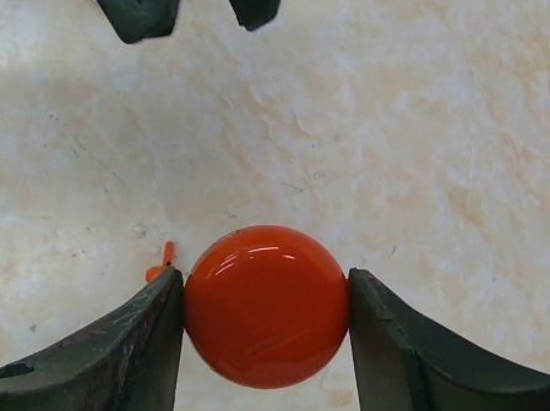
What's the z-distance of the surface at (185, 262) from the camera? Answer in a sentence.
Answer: From where the picture was taken, the surface at (185, 262) is about 34.1 centimeters away.
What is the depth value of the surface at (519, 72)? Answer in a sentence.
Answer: The distance from the camera to the surface at (519, 72) is 49.2 centimeters.
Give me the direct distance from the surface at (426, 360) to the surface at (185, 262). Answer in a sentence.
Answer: The distance of the surface at (426, 360) from the surface at (185, 262) is about 27.7 centimeters.
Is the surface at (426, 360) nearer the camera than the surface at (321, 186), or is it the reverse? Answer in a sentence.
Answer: The nearer to the camera, of the surface at (426, 360) and the surface at (321, 186), is the surface at (426, 360).
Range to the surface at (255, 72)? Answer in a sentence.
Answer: The surface at (255, 72) appears at a camera distance of 38.5 centimeters.
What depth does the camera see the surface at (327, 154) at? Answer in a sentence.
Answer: The depth of the surface at (327, 154) is 39.6 centimeters.
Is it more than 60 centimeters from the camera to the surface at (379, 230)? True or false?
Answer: false
